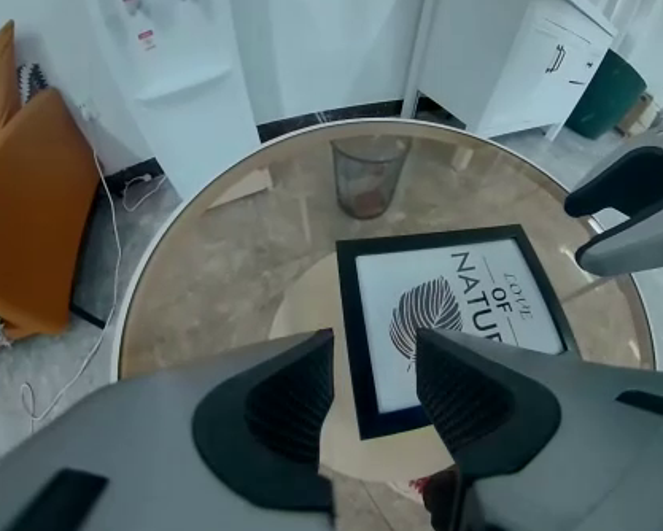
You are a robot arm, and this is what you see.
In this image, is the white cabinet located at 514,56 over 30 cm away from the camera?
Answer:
Yep
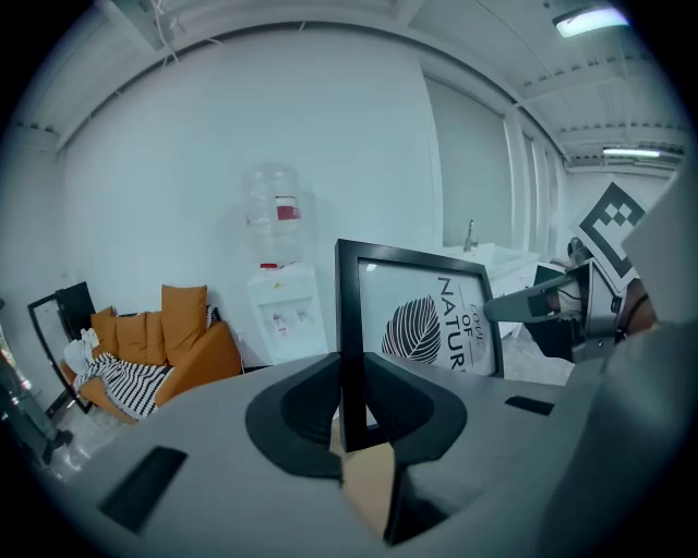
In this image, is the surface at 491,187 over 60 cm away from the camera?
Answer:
Yep
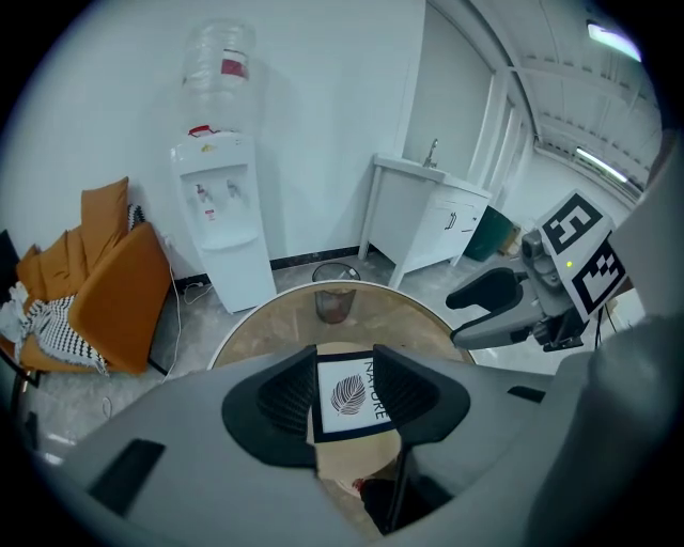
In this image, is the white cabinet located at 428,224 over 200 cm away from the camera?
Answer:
Nope
